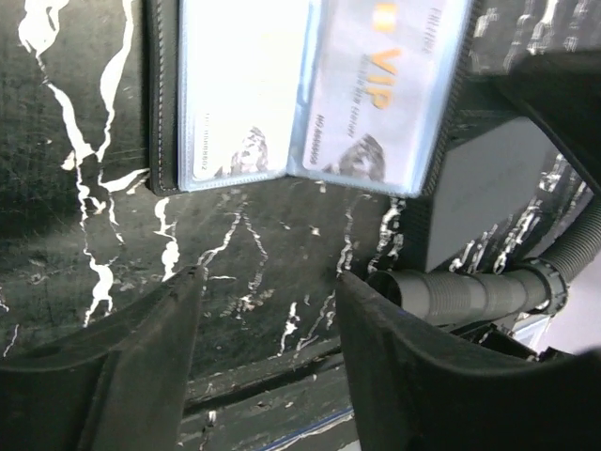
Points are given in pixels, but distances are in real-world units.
Straight-line distance, the spot at pixel (x=77, y=236) to the spot at pixel (x=238, y=288): 9.9 cm.
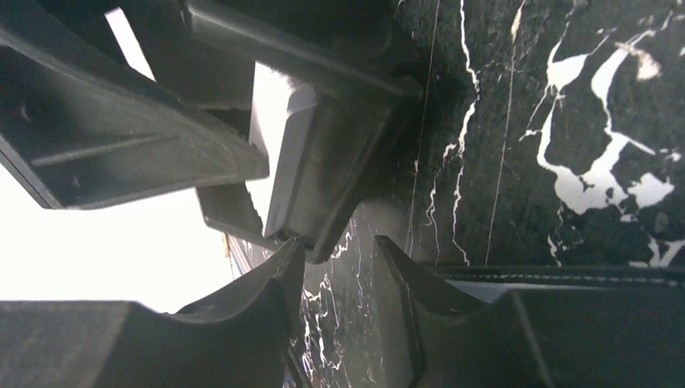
Straight-line distance, the spot at pixel (x=280, y=152) to the spot at pixel (x=521, y=272): 9.1 cm.
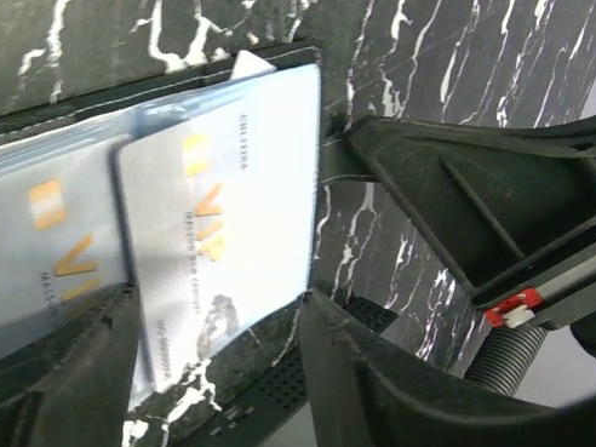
Straight-line distance, the spot at pixel (x=252, y=75) to the spot at pixel (x=72, y=18): 5.9 cm.
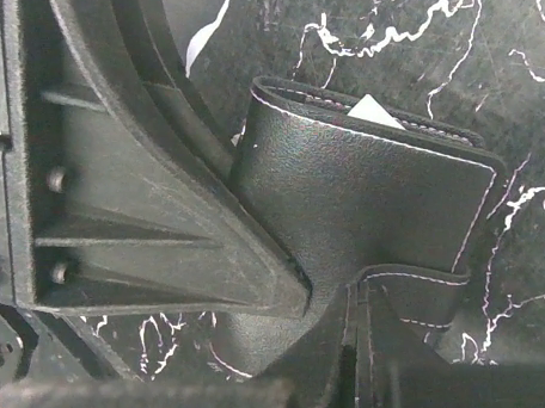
Straight-line distance, the spot at pixel (x=73, y=156) to the spot at pixel (x=543, y=116): 13.2 cm.
